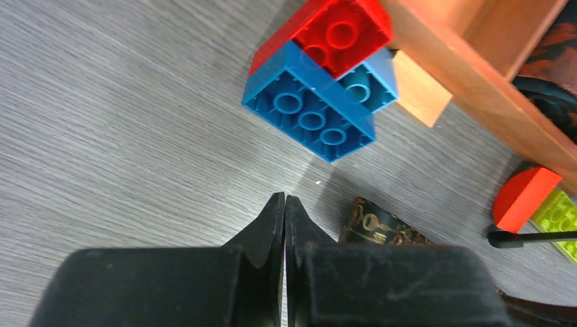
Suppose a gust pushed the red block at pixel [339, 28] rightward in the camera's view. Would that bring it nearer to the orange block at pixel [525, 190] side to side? Yes
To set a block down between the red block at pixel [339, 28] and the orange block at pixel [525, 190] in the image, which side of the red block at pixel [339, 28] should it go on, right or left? Right
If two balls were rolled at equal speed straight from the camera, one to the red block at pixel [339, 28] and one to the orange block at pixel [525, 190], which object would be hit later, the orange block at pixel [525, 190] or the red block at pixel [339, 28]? The orange block
